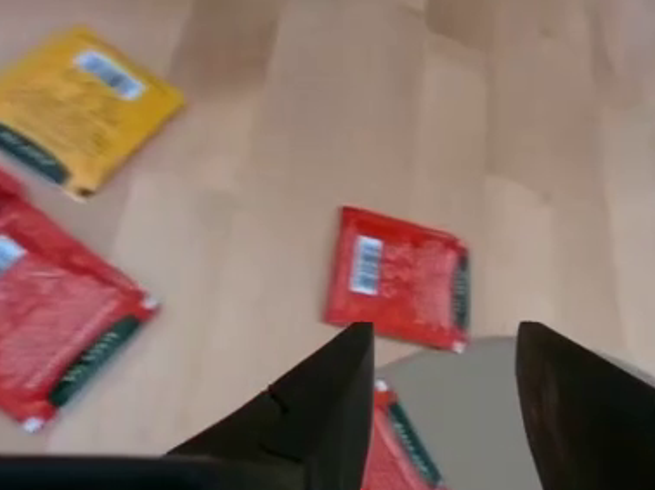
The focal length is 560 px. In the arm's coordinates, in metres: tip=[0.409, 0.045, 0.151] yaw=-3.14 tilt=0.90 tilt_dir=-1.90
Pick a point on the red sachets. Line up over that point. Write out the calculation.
Red sachets: at (397, 277)
Spot straight below the gripper: (282, 455)
Gap right in the image ≈ 0.049 m
Gap up in the image ≈ 0.088 m
Image right, in the arm's axes = (cos(yaw), sin(yaw)) = (cos(-3.14), sin(-3.14)) = (-1.000, -0.002)
Image up, in the arm's axes = (-sin(yaw), cos(yaw)) = (0.002, -1.000)
Move = gap right × image right + gap up × image up = 0.049 × (-1.000, -0.002) + 0.088 × (0.002, -1.000) = (-0.049, -0.088) m
New position = tip + move = (0.409, 0.045) + (-0.049, -0.088) = (0.360, -0.043) m
Distance to move = √((-0.049)² + (-0.088)²) = 0.101 m
Lined up already (within 0.02 m)? 0.101 ≥ 0.02, so no
